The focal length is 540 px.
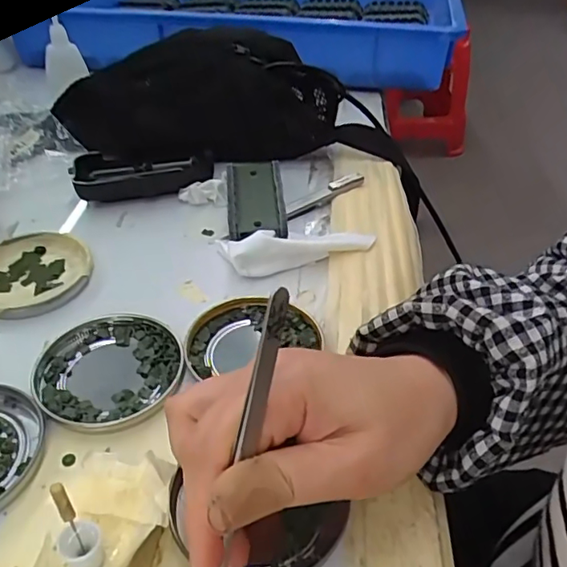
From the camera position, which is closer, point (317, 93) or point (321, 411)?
point (321, 411)

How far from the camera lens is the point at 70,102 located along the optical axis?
475 mm

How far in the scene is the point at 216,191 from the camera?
1.439ft

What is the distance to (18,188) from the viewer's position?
1.464 ft

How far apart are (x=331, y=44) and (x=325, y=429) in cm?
47.0

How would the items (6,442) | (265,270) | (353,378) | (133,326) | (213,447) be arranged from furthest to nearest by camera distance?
1. (265,270)
2. (133,326)
3. (6,442)
4. (353,378)
5. (213,447)

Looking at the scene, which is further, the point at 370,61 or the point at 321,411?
the point at 370,61

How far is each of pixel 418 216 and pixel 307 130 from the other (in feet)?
0.47

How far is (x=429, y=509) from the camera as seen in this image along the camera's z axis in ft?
0.81

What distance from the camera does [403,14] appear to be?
822 millimetres

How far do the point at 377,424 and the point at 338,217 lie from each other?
23.7 cm

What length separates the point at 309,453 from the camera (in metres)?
0.20

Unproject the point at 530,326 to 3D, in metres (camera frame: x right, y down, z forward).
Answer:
(0.104, 0.018, 0.228)

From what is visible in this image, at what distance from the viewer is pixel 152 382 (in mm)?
301

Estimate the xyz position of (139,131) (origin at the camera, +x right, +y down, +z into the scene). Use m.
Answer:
(-0.122, -0.129, 0.463)

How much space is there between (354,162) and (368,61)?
16.1 centimetres

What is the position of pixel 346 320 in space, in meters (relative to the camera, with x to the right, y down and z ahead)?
(0.039, 0.023, 0.337)

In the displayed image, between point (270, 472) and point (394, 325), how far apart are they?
0.11 metres

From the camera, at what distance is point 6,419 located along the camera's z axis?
0.28 m

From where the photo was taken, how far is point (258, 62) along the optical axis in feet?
1.51

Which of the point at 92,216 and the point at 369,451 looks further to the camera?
the point at 92,216

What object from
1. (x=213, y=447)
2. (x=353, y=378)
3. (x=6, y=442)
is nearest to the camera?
(x=213, y=447)

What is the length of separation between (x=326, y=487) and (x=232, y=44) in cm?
38.6
